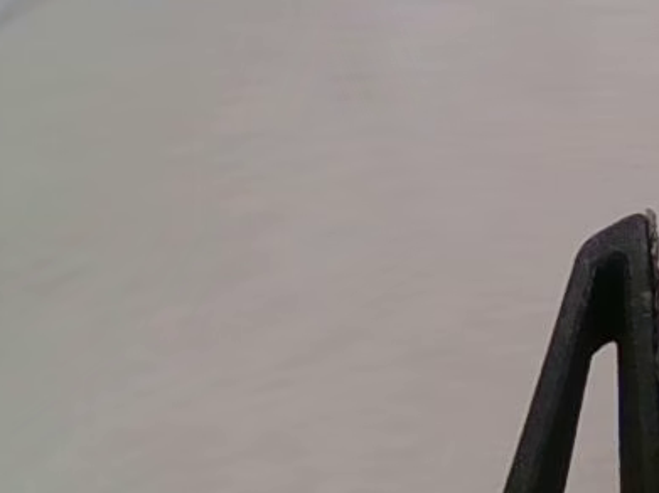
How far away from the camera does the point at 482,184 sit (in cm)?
50.2

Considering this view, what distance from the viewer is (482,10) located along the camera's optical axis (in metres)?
0.574

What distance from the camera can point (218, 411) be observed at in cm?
45.8

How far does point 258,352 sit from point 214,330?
0.023 meters

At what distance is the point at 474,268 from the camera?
0.473 m

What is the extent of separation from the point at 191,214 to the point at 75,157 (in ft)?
0.249

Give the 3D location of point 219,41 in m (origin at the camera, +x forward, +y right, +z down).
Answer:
(0.596, -0.053, -0.106)

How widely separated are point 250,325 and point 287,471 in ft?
0.238

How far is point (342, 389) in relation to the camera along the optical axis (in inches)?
17.75

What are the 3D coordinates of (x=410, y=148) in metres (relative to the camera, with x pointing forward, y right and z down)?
(0.523, 0.040, -0.046)

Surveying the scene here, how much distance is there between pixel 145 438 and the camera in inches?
18.00

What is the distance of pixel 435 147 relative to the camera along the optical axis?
1.712ft

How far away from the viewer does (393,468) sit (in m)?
0.425

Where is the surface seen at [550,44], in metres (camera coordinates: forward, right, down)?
(0.549, 0.112, -0.102)

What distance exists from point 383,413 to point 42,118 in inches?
9.94

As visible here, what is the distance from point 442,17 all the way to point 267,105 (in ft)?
0.337

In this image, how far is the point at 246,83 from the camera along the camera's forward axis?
1.874 ft

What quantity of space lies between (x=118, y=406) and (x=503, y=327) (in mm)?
160
